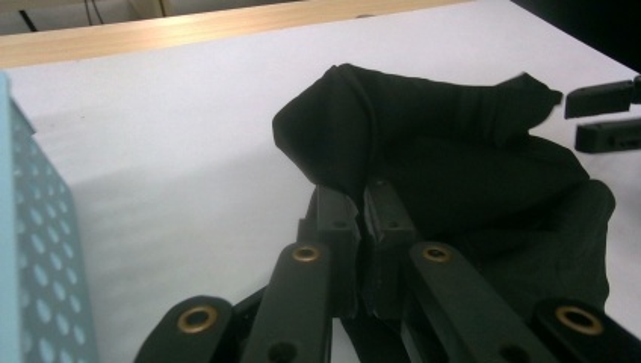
Distance to pixel <151, 80> exceeds distance to pixel <337, 242> by how much? Answer: About 20.6cm
depth check: pixel <437, 70> vs pixel <153, 94>, which is farther Answer: Pixel <437, 70>
Distance from camera: which is greater, pixel <257, 115> or pixel <247, 197>? Answer: Pixel <257, 115>
Find the distance between pixel <268, 96> and the camera. Answer: About 29.5cm
If I drew a straight line from pixel <151, 80> to pixel <268, 96>, how long would it be? Answer: About 10.3cm
